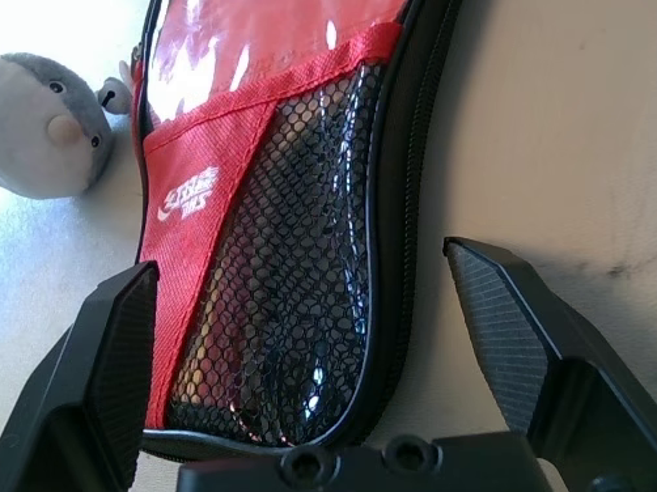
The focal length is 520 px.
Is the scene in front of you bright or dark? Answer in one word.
Bright

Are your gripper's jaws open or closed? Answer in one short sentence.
The gripper's jaws are open.

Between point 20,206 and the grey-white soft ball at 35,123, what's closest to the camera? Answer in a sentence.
It looks like the grey-white soft ball at 35,123 is nearer.

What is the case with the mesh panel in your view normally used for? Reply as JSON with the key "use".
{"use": "storing and carrying small items"}

